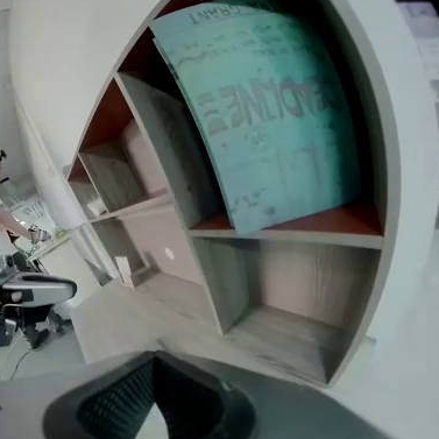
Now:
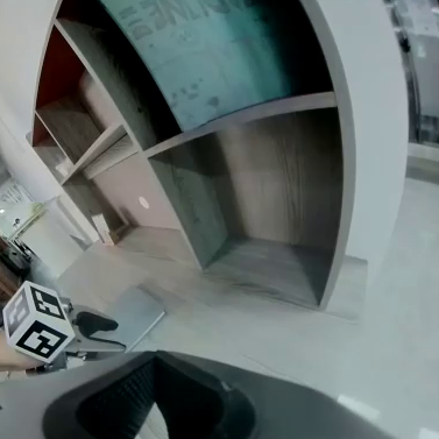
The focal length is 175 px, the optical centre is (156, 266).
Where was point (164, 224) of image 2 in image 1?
[187, 276]
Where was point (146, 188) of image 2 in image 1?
[174, 242]
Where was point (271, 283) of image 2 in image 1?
[287, 357]
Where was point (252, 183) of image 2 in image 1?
[280, 262]
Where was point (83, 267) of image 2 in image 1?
[100, 304]
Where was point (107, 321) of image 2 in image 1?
hidden
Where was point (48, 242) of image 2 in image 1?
[65, 268]
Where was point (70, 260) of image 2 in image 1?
[87, 293]
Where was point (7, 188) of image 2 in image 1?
[31, 202]
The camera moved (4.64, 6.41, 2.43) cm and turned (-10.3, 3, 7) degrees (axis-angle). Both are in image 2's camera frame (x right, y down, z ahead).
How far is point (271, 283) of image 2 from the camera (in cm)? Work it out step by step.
In image 1: (287, 357)
Lens distortion: too large to triangulate
Depth by eye ≈ 29.1 cm
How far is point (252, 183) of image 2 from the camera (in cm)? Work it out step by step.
In image 1: (280, 262)
Lens distortion: too large to triangulate
Depth by eye ≈ 29.5 cm
